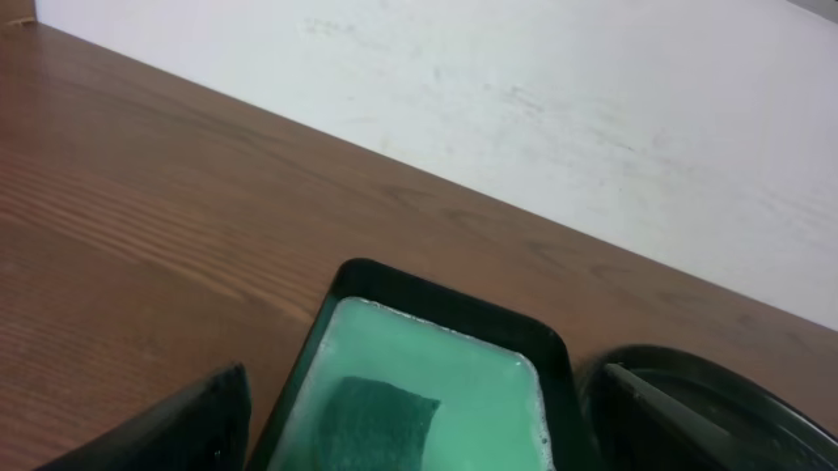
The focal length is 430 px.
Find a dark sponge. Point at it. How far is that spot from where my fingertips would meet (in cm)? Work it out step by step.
Where the fingertips would meet: at (417, 386), depth ≈ 9.5 cm
Dark sponge: at (376, 418), depth ≈ 23.4 cm
Ahead = object depth − fingertip depth = 23.4 − 9.5 = 13.9 cm
Right of the fingertips ≈ -2.4 cm
Down from the fingertips ≈ 6.7 cm
Straight-line distance = √(ahead² + right² + down²) = √(13.9² + (-2.4)² + 6.7²) = 15.6 cm
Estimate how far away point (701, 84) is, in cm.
53.1
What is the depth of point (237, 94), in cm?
58.9
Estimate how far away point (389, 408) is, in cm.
24.2
